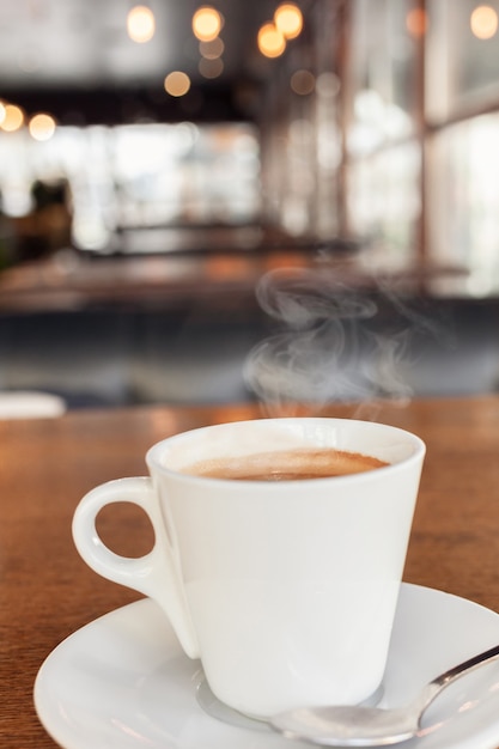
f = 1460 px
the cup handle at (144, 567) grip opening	0.023 m
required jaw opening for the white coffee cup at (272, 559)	0.085 m
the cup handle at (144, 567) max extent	0.060 m
